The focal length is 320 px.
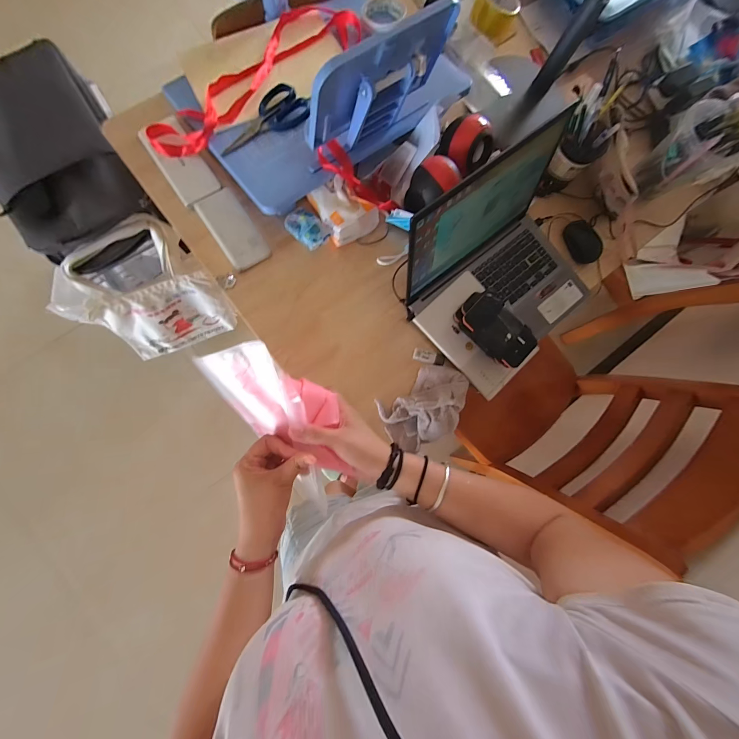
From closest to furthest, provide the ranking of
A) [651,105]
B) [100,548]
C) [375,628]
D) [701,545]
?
[375,628], [701,545], [651,105], [100,548]

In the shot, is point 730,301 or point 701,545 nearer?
point 701,545

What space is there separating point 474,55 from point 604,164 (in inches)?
14.38

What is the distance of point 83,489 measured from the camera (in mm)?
1109

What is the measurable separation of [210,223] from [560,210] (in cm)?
70.7

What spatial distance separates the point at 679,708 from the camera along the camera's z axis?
0.131 metres

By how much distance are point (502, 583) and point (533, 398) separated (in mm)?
1008

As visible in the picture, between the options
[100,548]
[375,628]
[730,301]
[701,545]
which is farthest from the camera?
[100,548]

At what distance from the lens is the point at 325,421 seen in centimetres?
36.5

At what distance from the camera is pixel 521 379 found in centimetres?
113.2

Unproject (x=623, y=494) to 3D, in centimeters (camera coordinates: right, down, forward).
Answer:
(54.7, 27.0, 68.0)

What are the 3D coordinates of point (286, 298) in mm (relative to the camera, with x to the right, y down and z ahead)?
(-158, -136, 600)

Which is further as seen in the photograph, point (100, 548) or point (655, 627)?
point (100, 548)

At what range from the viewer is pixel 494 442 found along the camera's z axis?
4.025 feet

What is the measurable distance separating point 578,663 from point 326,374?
1.578 feet

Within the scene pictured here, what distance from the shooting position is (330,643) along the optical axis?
0.219 metres

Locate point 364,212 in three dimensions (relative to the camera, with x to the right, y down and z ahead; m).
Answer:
(-0.008, -0.276, 0.554)

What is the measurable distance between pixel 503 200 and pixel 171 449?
138.2 cm

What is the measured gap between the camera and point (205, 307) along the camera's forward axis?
1036mm

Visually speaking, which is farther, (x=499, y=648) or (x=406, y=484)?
(x=406, y=484)

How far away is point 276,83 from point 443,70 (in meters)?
0.330

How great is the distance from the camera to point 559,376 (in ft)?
3.391

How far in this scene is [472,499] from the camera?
1.188ft
